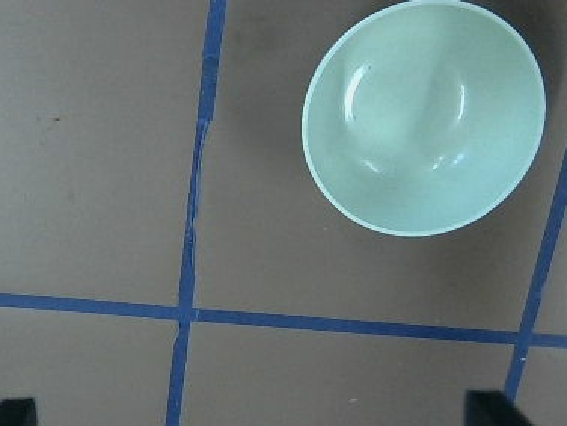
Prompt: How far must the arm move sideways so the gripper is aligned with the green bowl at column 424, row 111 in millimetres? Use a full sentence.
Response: The TCP must translate sideways to align with the green bowl, by 131 millimeters to the right.

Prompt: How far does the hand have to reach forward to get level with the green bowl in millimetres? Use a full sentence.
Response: Projected onto the approach axis, the distance from the fingertips to the green bowl comes to 288 millimeters.

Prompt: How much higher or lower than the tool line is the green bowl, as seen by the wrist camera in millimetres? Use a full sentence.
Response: In the tool frame, the green bowl's up/down displacement from the approach line is 55 millimeters up.

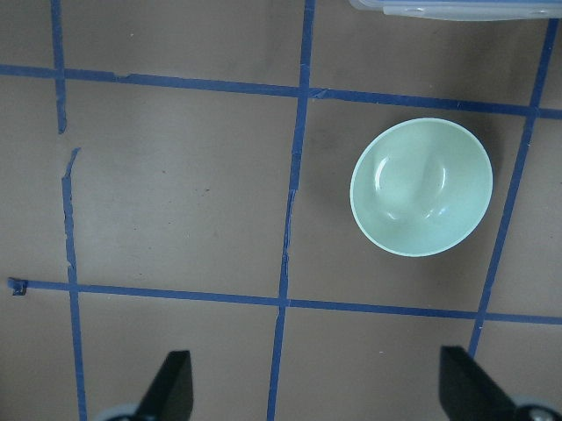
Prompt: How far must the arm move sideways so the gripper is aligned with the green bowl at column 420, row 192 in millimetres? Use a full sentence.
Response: The TCP must translate sideways to align with the green bowl, by 136 millimeters to the right.

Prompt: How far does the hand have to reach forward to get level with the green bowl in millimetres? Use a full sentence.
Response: Projected onto the approach axis, the distance from the fingertips to the green bowl comes to 289 millimeters.

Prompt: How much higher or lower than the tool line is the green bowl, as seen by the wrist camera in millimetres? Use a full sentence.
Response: In the tool frame, the green bowl's up/down displacement from the approach line is 46 millimeters up.

